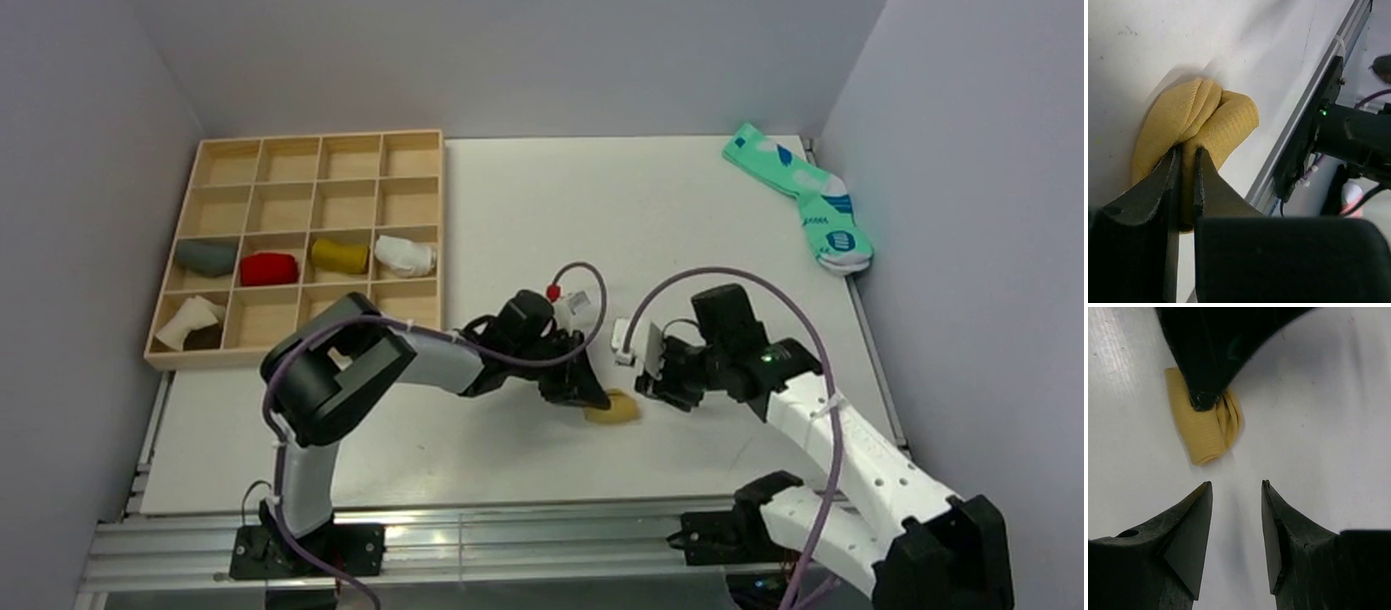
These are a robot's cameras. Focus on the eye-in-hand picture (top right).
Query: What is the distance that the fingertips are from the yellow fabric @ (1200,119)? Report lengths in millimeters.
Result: 18 millimeters.
